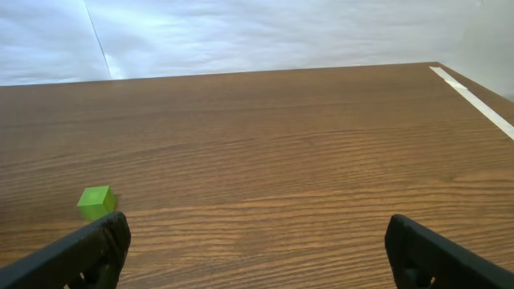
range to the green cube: 28.5 cm
